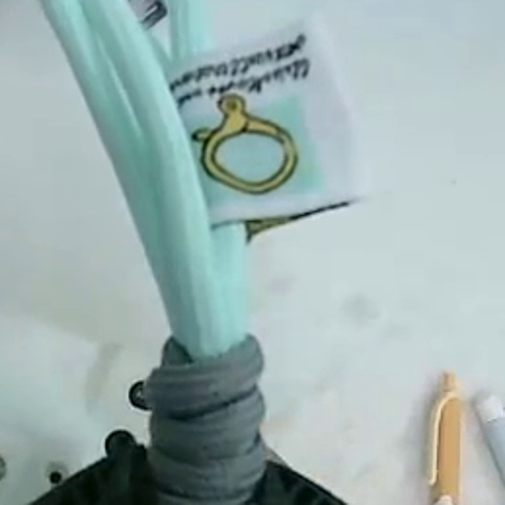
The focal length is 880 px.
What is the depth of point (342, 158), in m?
0.120
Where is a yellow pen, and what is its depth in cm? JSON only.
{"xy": [447, 414], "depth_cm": 41.1}
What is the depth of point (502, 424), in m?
0.406
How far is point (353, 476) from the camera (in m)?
0.394
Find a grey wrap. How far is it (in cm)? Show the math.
Location: (209, 463)
Edges: (151, 471), (262, 473)
Size in the image = √((262 − 151)² + (473 − 471)²) = 111 px
Physical size ≈ 1.6 cm
Distance from the camera = focal length × physical size ÷ size in the image = 880 × 1.6 ÷ 111 = 12.7 cm
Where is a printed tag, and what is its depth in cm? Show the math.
Location: (260, 102)
Edges: (241, 44), (296, 215)
Size in the image = √((296 − 241)² + (215 − 44)²) = 180 px
Physical size ≈ 2.6 cm
Distance from the camera = focal length × physical size ÷ size in the image = 880 × 2.6 ÷ 180 = 12.7 cm
